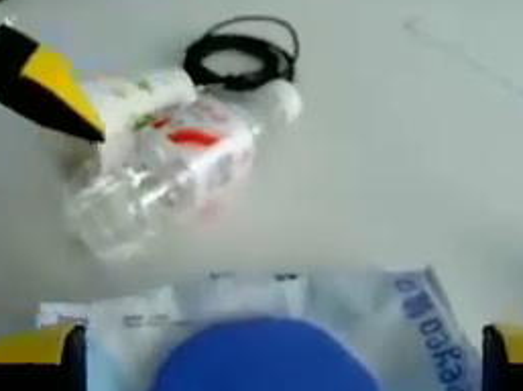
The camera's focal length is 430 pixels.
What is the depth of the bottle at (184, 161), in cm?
25.9
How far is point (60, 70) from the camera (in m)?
0.167
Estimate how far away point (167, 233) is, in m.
0.257
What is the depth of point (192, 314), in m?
0.205
